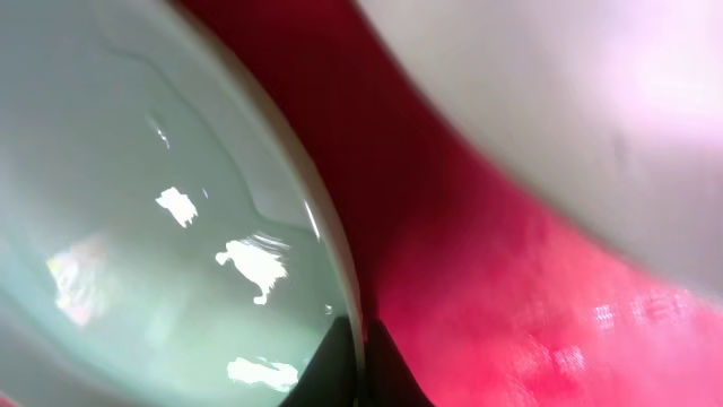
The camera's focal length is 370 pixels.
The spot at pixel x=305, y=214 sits 85 millimetres from the camera.
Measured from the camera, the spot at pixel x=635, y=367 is 82 millimetres away.
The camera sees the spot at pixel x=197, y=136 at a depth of 84 millimetres.
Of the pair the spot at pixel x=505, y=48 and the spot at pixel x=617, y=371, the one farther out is the spot at pixel x=617, y=371.
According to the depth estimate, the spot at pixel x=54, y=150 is 98 millimetres from the camera.
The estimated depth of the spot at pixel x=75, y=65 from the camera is 85 millimetres.
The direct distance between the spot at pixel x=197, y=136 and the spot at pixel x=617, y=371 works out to 111 millimetres.
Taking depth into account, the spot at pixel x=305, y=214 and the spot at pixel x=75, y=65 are 64 millimetres apart.
